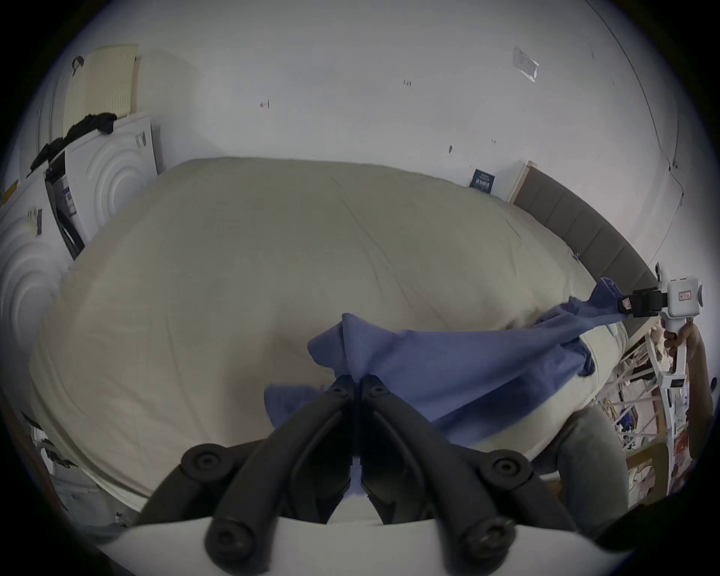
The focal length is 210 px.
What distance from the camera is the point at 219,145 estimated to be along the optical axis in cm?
75.5

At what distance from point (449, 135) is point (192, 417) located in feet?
4.554

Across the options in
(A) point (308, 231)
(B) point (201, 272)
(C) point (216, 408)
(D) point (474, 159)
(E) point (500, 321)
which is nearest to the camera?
(C) point (216, 408)

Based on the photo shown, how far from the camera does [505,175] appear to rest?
107.5 centimetres

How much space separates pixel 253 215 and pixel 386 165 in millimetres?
838

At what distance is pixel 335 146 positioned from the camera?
886 millimetres

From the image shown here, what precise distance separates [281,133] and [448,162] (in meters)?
0.907

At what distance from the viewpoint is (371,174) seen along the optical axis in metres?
0.772

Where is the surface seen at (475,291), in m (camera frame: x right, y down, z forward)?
(0.227, 0.006, 0.381)

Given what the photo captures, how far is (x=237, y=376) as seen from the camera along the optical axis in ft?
0.661

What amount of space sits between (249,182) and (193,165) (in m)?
0.460

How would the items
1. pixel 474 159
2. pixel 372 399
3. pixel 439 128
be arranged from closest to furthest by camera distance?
pixel 372 399
pixel 439 128
pixel 474 159

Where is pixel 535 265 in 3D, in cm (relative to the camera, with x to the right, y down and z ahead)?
(57.4, -7.6, 54.3)

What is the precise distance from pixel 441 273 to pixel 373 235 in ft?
0.534

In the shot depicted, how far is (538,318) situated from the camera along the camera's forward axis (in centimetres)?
36.6

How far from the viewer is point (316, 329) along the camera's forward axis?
26.6 centimetres

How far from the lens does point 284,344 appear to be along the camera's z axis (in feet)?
0.797

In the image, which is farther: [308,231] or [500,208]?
[500,208]

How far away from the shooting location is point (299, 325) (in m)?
0.264

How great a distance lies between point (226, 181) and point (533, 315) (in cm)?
93.3

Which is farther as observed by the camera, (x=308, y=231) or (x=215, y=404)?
(x=308, y=231)

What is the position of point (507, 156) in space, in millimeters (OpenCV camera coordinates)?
(943, -850, 968)

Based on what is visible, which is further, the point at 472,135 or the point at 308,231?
the point at 472,135
